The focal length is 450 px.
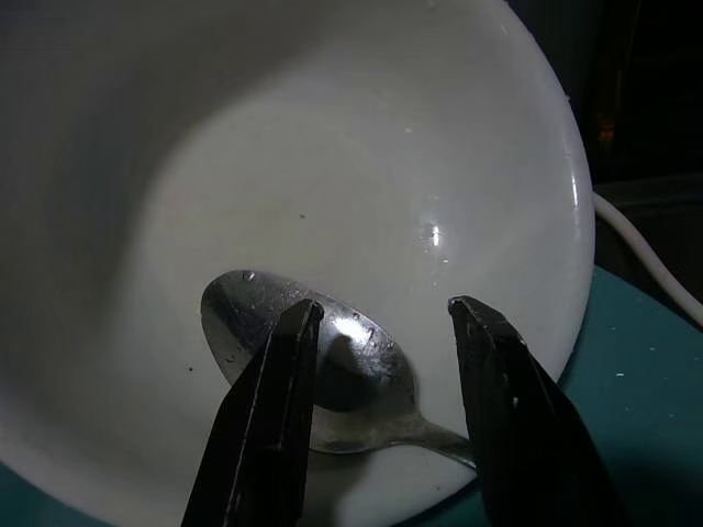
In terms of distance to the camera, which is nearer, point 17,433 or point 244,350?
point 17,433

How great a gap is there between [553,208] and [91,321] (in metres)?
0.134

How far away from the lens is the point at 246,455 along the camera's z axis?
6.6cm

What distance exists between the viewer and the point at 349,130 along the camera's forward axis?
0.155 metres

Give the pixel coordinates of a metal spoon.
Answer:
[322,373]

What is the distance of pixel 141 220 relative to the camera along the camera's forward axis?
0.446ft

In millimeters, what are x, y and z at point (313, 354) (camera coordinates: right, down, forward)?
(-9, 20, 95)

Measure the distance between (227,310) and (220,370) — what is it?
0.017m

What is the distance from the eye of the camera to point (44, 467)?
8.9cm

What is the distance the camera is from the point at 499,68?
13.3 centimetres

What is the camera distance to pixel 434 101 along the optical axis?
0.147 meters

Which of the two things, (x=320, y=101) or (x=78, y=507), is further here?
(x=320, y=101)

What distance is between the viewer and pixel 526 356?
0.081 m

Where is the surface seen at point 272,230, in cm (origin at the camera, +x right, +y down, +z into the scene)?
(-2.7, -1.0, 14.7)

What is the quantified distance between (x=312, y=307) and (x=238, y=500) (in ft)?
0.144

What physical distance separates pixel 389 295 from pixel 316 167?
50 mm

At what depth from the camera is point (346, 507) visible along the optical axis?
0.104 metres
